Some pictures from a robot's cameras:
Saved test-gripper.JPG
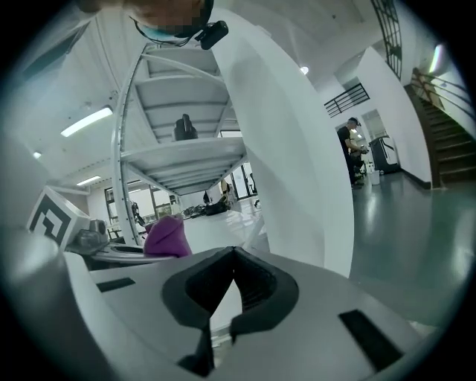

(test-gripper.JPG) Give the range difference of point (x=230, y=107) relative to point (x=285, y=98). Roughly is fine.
Roughly 50 centimeters.

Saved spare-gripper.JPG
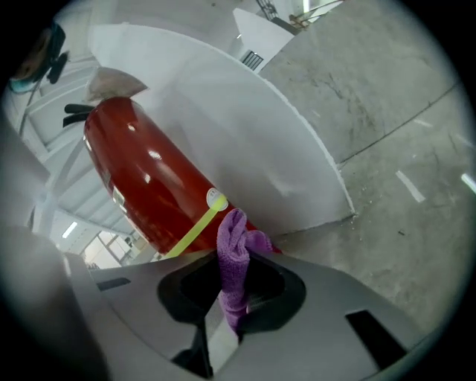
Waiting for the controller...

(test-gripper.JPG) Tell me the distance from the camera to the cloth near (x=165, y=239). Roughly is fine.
Depth: 12 centimeters.

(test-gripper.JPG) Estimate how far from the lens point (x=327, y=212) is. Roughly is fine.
About 18 centimeters.

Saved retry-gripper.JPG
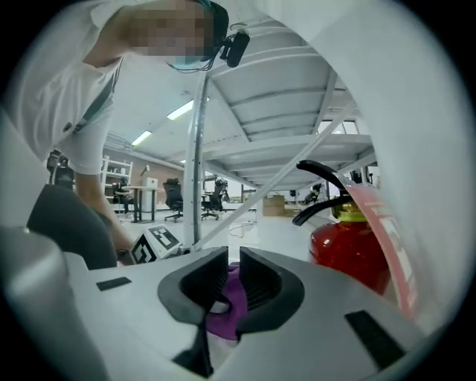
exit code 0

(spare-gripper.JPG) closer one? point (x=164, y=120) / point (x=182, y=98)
Point (x=182, y=98) is closer to the camera.

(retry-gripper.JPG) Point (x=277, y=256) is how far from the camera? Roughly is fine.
The depth is 8 centimeters.

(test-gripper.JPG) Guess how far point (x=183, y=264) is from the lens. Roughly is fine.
7 centimeters, roughly.

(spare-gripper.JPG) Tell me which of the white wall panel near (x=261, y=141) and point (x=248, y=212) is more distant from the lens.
Point (x=248, y=212).

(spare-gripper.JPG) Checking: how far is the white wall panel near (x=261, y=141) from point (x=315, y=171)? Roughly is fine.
Somewhere around 8 centimeters.

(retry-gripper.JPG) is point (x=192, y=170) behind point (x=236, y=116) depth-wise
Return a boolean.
false

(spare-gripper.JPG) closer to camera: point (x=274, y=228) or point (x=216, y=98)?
Point (x=216, y=98), by the look of it.

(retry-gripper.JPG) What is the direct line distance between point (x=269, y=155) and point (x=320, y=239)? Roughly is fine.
About 34 centimeters.

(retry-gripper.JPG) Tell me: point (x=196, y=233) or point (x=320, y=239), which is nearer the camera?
I'd say point (x=320, y=239).

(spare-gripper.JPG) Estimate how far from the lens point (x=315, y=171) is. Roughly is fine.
Maybe 12 centimeters.

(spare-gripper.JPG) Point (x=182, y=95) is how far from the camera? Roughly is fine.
Approximately 14 centimeters.

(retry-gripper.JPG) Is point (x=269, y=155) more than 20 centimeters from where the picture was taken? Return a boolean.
true

